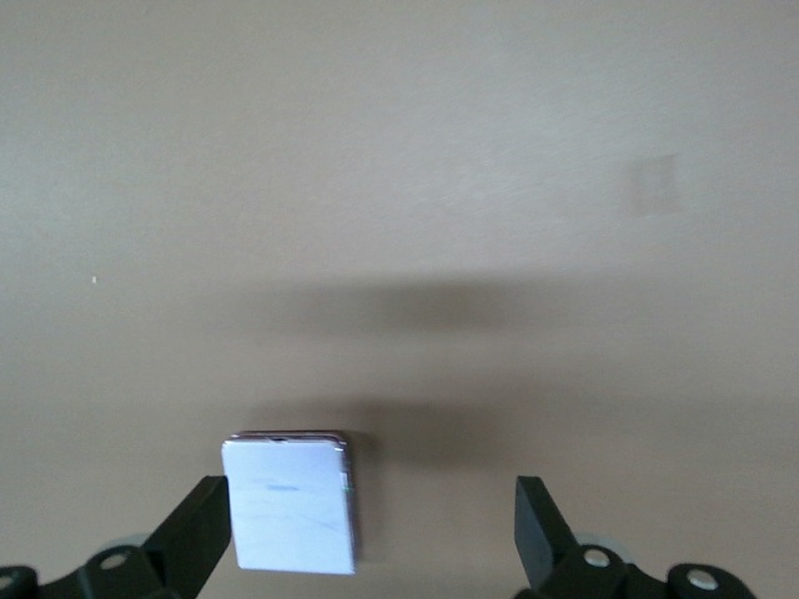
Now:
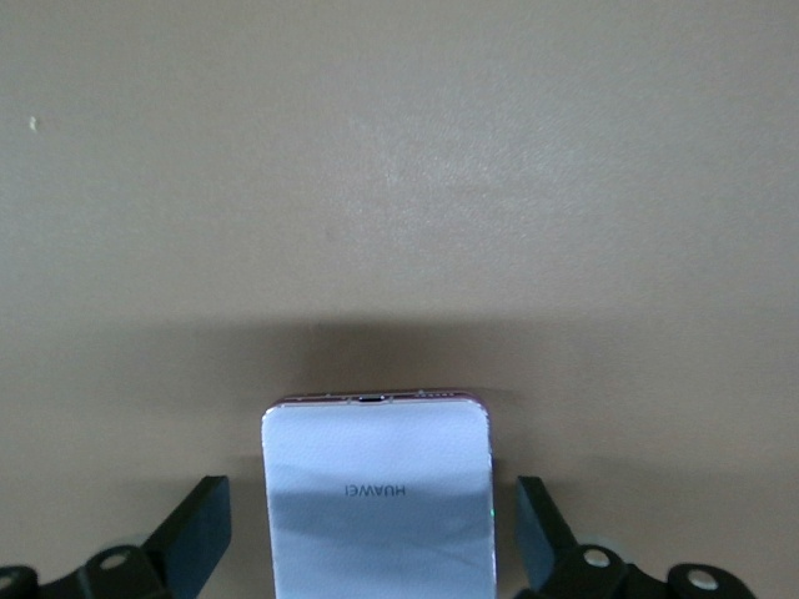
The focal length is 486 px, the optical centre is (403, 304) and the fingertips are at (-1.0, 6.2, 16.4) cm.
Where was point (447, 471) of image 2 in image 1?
[318, 479]
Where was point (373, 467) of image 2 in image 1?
[280, 476]
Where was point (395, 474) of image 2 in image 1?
[291, 480]
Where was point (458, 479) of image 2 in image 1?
[324, 484]
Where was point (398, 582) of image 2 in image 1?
[297, 537]
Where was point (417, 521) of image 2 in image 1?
[304, 505]
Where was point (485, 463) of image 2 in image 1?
[337, 477]
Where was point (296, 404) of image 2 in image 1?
[240, 440]
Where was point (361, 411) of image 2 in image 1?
[273, 446]
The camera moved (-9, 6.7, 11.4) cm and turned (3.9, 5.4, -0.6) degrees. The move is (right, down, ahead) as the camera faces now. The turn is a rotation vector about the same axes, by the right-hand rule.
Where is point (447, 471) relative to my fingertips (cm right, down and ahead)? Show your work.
In image 1: (318, 479)
Lens distortion: small
Corrected for the turn = (318, 479) rotated by (-3.9, -5.4, 0.6) degrees = (265, 521)
Shift in x = 265 − 447 = -182 px
Pixels from centre = 265 − 403 = -138 px
Depth = (focal length × move right − pixels from centre × move ahead) ÷ shift = (486 × (-9) − (-138) × 11.4) ÷ (-182) = (-4374 − (-1573.2)) ÷ (-182) = -2800.8 ÷ (-182) = 15.4 cm
Right of the camera = (x − centre x) × depth ÷ focal length = (447 − 403) × 15.4 ÷ 486 = 1.4 cm
Down from the camera = (y − centre y) × depth ÷ focal length = (471 − 304) × 15.4 ÷ 486 = 5.3 cm
From the fingertips = (right, down, depth) − fingertips = (1.4, 5.3, 15.4) − (-1.0, 6.2, 16.4) = (2.4, -0.9, -1.0) cm
Between the fingers? maybe
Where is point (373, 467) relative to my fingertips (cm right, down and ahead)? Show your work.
In image 1: (280, 476)
Lens distortion: small
Corrected for the turn = (280, 476) rotated by (-3.9, -5.4, 0.6) degrees = (224, 518)
Shift in x = 224 − 373 = -149 px
Pixels from centre = 224 − 403 = -179 px
Depth = (focal length × move right − pixels from centre × move ahead) ÷ shift = (486 × (-9) − (-179) × 11.4) ÷ (-149) = (-4374 − (-2040.6)) ÷ (-149) = -2333.4 ÷ (-149) = 15.7 cm
Right of the camera = (x − centre x) × depth ÷ focal length = (373 − 403) × 15.7 ÷ 486 = -1.0 cm
Down from the camera = (y − centre y) × depth ÷ focal length = (467 − 304) × 15.7 ÷ 486 = 5.3 cm
From the fingertips = (right, down, depth) − fingertips = (-1.0, 5.3, 15.7) − (-1.0, 6.2, 16.4) = (0.0, -0.9, -0.7) cm
Between the fingers? maybe
